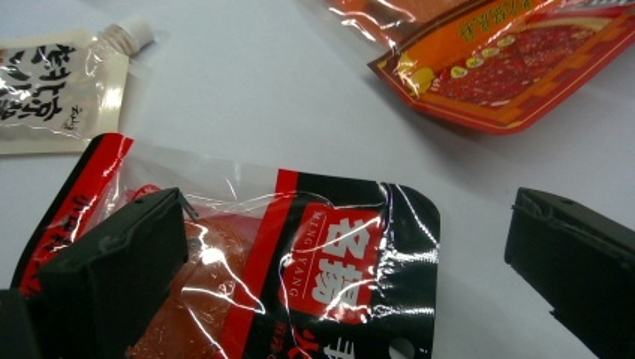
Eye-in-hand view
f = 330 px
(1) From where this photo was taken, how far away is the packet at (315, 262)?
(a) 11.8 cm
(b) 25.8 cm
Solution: a
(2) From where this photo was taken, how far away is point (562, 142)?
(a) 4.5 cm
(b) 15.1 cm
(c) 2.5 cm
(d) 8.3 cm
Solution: b
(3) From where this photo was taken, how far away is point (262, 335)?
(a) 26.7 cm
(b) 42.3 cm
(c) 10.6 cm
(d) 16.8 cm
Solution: c
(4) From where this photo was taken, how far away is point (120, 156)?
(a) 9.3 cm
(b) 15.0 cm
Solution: b
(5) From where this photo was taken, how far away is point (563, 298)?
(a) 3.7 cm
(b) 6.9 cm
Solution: b
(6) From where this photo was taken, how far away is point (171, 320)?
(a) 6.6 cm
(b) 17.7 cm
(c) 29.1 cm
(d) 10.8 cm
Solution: d
